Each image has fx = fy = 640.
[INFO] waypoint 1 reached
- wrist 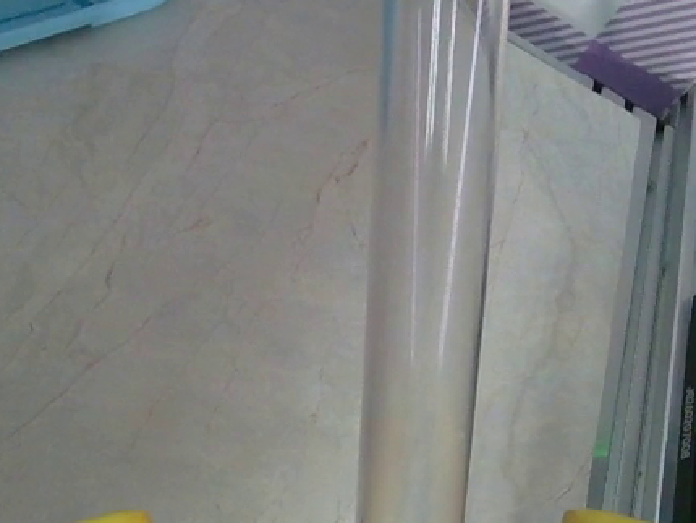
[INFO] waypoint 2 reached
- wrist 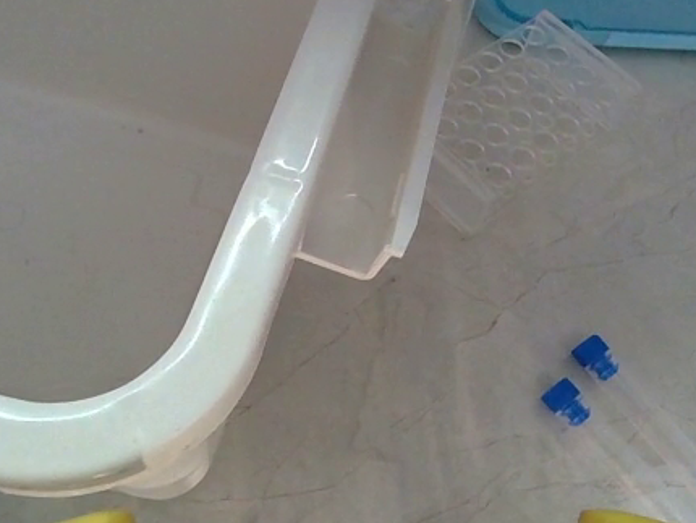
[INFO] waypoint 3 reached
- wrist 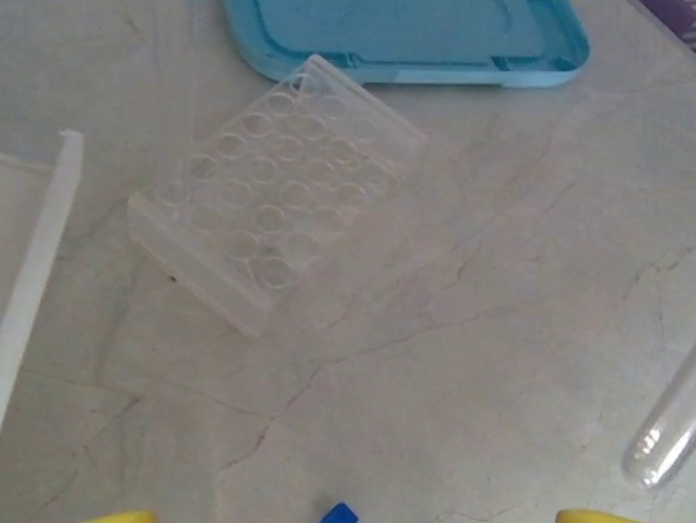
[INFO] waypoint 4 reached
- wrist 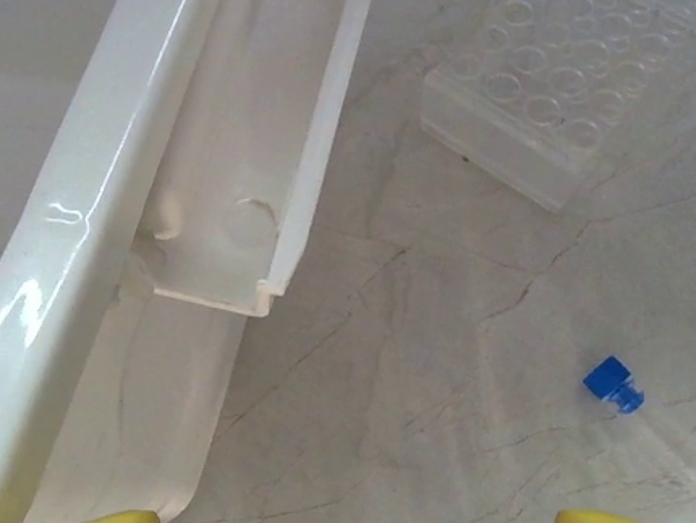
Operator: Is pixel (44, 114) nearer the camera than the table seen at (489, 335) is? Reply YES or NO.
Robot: NO
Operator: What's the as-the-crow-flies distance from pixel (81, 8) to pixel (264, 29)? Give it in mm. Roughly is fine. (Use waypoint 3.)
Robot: roughly 100 mm
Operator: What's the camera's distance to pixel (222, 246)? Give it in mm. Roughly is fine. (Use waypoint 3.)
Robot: Looks like 301 mm.
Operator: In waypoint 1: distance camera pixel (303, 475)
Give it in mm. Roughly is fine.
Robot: I'd estimate 259 mm.
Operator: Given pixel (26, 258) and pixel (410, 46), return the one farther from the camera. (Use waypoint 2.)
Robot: Pixel (26, 258) is the farther one.
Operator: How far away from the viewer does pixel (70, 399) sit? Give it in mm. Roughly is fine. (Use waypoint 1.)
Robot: 244 mm, roughly.
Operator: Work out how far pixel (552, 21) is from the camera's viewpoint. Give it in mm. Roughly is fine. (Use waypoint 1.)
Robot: Depth: 531 mm.
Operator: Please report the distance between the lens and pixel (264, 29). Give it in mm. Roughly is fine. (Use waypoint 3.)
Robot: Estimated at 380 mm.
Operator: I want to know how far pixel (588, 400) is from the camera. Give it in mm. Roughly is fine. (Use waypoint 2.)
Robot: It's about 297 mm away.
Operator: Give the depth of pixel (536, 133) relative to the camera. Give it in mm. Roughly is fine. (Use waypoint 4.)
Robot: I'd say 257 mm.
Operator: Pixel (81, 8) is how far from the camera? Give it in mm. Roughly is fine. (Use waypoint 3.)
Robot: It's roughly 358 mm from the lens.
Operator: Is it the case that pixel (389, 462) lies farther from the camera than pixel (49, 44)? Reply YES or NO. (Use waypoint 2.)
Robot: NO
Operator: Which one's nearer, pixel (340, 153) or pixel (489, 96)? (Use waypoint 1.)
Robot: Going with pixel (489, 96).
